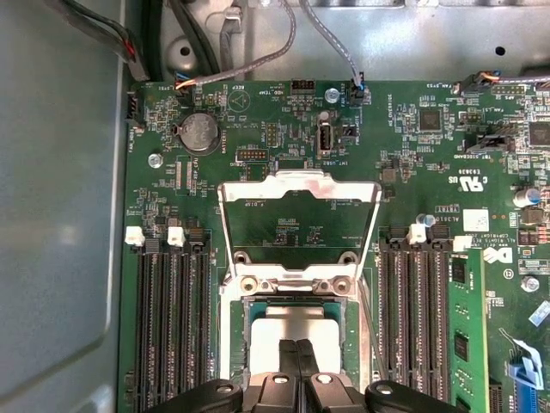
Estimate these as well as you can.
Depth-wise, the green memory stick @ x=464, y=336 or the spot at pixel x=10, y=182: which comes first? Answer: The spot at pixel x=10, y=182
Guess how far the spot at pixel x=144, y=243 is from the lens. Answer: 6.5 in
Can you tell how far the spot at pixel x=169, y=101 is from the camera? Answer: 7.2 in
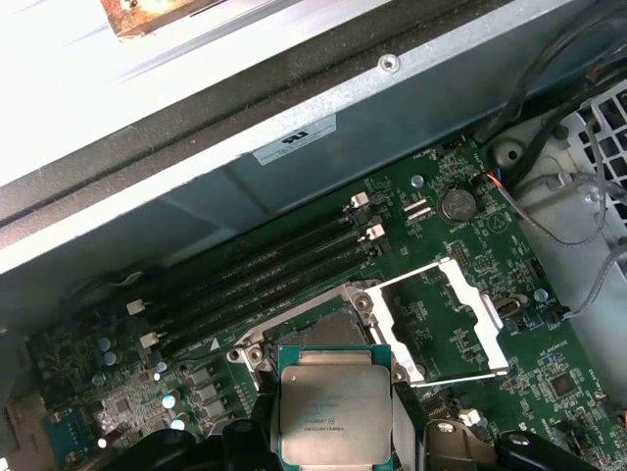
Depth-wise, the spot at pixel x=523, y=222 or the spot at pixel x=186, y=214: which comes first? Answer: The spot at pixel x=186, y=214
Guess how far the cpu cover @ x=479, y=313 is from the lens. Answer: 7.2 in
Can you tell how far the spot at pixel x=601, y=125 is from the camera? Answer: 8.8 in
